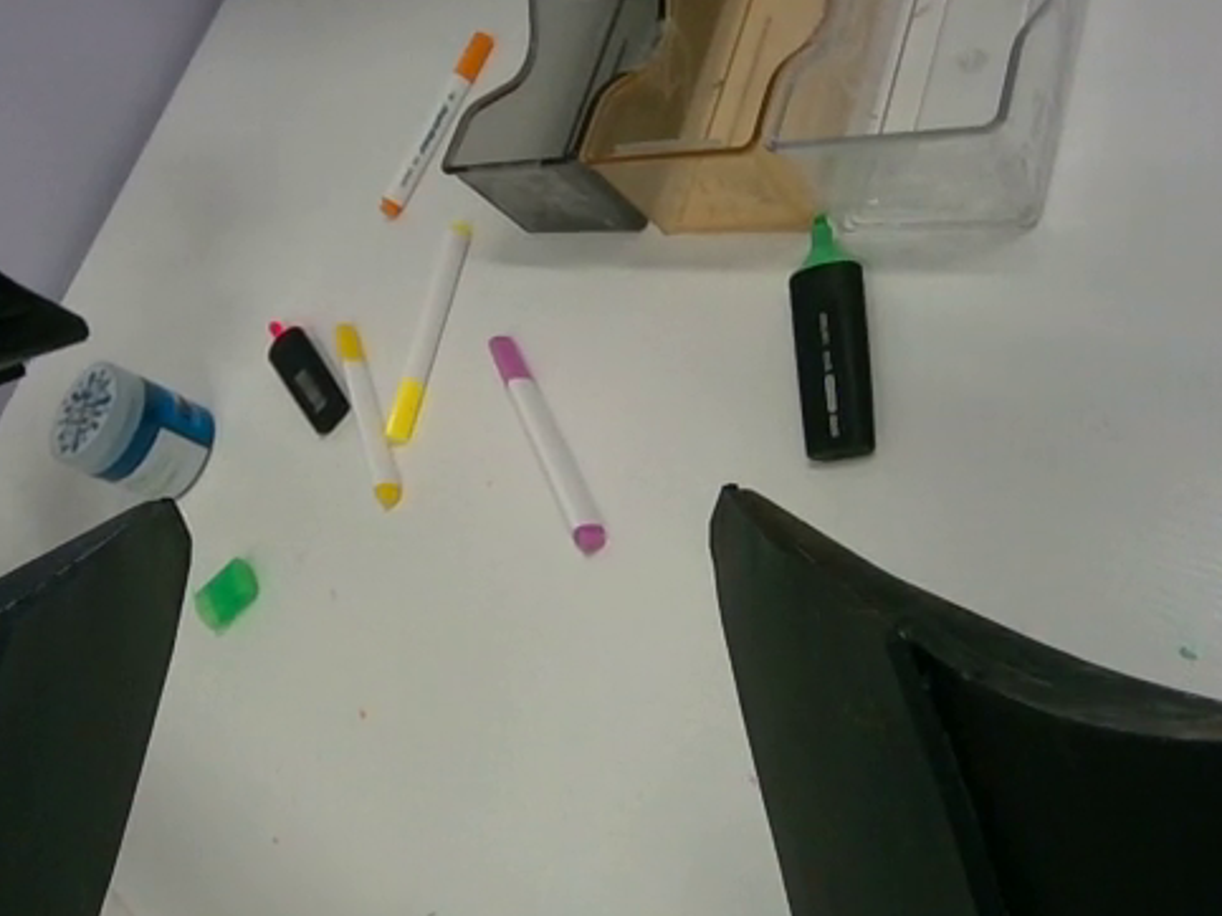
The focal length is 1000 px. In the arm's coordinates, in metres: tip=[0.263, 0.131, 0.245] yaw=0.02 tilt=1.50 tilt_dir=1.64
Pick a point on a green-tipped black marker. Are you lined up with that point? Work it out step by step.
Green-tipped black marker: at (828, 287)
Spot straight below the gripper: (917, 788)
Error right in the image ≈ 0.018 m (measured parallel to the ground, though from here the point appears left of the landing spot)
Error up in the image ≈ 0.169 m
Image right, in the arm's axes = (cos(yaw), sin(yaw)) = (cos(0.02), sin(0.02)) = (1.000, 0.020)
Image up, in the arm's axes = (-sin(yaw), cos(yaw)) = (-0.020, 1.000)
Move = error right * image right + error up * image up = 0.018 * (1.000, 0.020) + 0.169 * (-0.020, 1.000) = (0.015, 0.169) m
New position = tip + move = (0.263, 0.131) + (0.015, 0.169) = (0.278, 0.300) m
Length of the move = sqrt(0.015^2 + 0.169^2) = 0.170 m
Lined up (within 0.02 m)? 0.170 >= 0.02, so no
